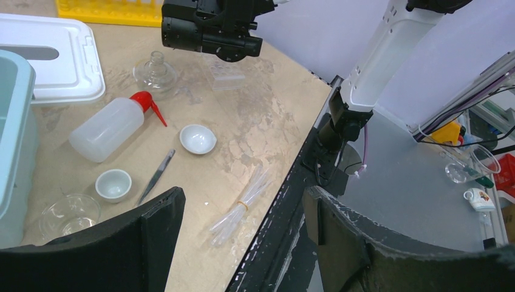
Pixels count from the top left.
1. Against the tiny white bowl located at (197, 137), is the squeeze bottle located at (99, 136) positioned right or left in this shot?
Left.
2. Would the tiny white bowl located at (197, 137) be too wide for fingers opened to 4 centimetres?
Yep.
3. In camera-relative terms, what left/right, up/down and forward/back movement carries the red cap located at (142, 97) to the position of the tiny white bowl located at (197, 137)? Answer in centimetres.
9.0 centimetres right / 6.9 centimetres down / 3.1 centimetres forward.
